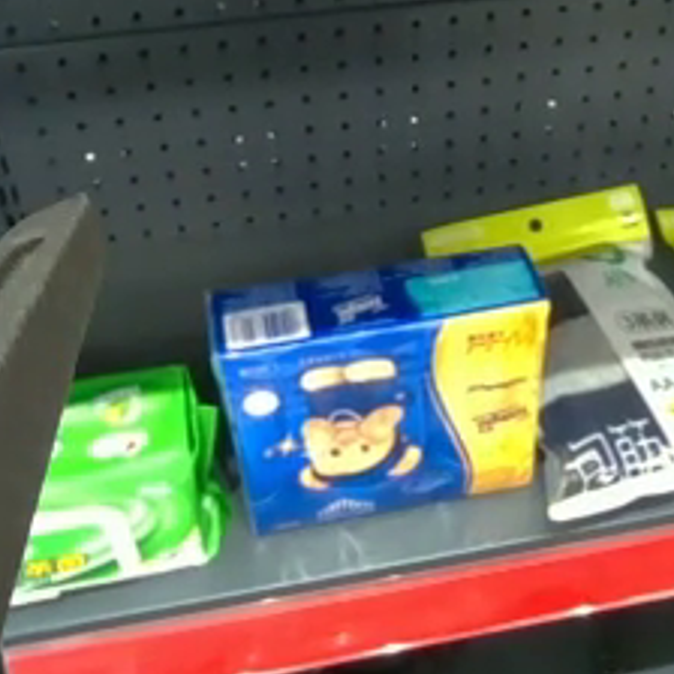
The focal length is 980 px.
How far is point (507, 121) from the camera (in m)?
0.656
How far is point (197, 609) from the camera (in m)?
0.508
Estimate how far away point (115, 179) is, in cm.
62.5
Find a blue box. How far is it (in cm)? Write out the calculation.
Position in the image: (383, 362)
Opposite edges: (231, 413), (540, 364)
Apparent size = sqrt((540 - 231)**2 + (413 - 364)**2) = 313 px
Physical size ~ 15.4 cm
Depth = focal length * physical size / apparent size = 980 * 15.4 / 313 = 48.2 cm
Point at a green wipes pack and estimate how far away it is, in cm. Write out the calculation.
Position in the image: (127, 519)
Opposite edges: (96, 376), (125, 576)
Apparent size = sqrt((125 - 96)**2 + (576 - 376)**2) = 202 px
Physical size ~ 10.3 cm
Depth = focal length * physical size / apparent size = 980 * 10.3 / 202 = 50.0 cm
